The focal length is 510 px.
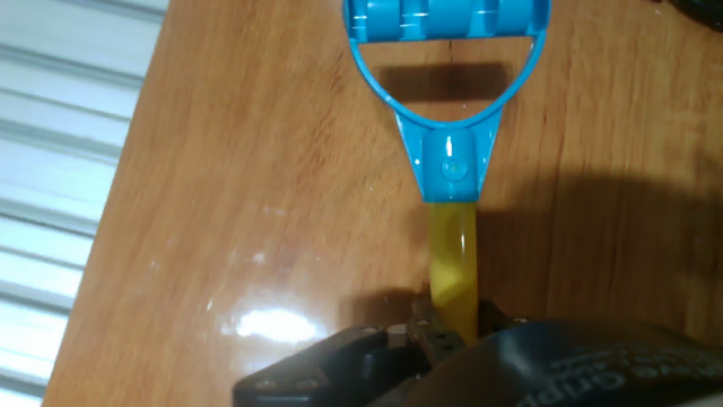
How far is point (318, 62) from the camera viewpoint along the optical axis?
1.011 feet

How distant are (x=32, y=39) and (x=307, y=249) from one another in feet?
0.689

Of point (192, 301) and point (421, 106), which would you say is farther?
point (421, 106)

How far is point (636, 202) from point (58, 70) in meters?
0.351

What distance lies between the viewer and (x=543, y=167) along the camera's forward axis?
30.2cm

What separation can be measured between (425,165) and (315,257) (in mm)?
137

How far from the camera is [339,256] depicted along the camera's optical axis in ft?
0.956

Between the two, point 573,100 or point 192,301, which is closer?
point 192,301

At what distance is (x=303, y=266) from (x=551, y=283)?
142mm

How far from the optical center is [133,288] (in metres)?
0.286

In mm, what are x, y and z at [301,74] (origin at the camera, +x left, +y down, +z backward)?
(41, -79, -307)

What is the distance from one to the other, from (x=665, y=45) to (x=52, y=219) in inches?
14.92

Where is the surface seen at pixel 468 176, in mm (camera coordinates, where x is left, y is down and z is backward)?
(-33, -9, -168)

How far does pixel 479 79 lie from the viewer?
309mm

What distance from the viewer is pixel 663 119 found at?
0.309m

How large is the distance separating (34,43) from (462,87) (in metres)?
0.259

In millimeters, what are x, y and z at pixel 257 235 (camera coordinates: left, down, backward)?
(64, 17, -292)

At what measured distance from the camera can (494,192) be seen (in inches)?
11.79

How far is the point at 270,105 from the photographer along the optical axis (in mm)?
303

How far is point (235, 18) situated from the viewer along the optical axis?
31.1cm
